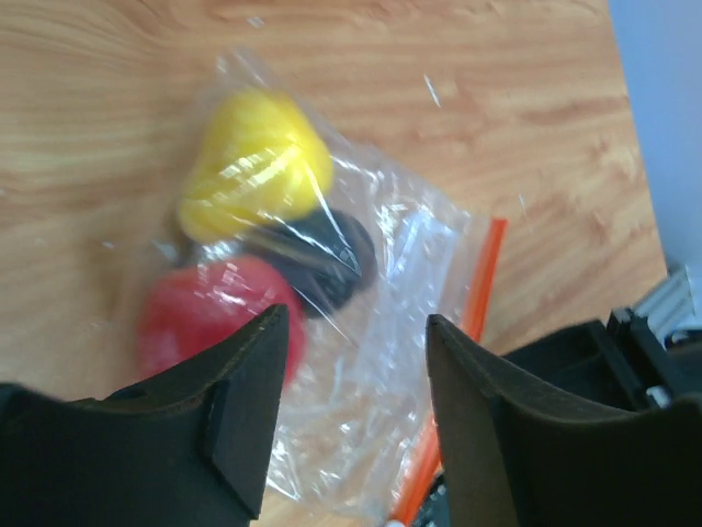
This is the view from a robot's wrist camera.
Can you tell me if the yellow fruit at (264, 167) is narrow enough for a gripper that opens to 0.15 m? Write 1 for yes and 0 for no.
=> 1
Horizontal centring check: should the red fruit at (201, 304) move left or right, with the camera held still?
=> right
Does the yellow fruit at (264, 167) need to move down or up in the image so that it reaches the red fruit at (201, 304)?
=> down
